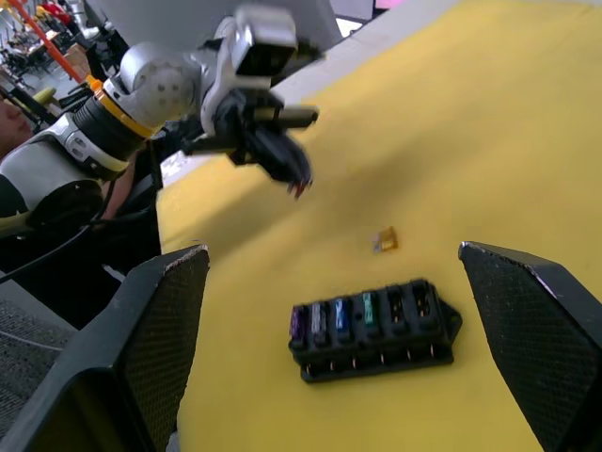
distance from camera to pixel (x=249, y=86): 30.1 centimeters
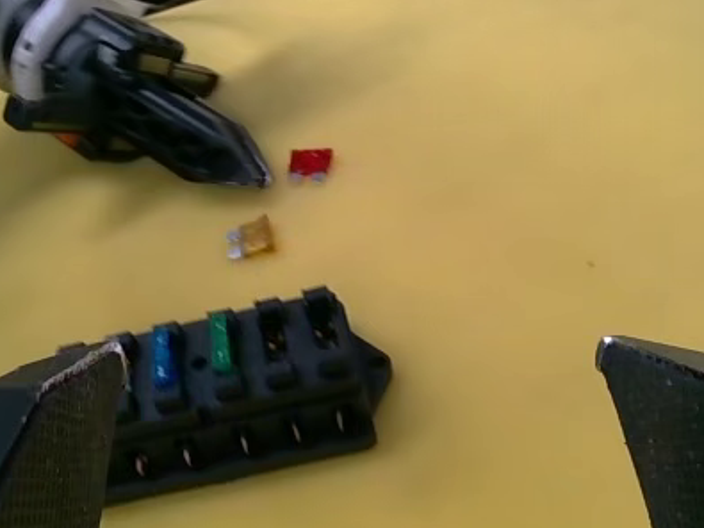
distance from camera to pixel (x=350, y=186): 29.7 centimeters
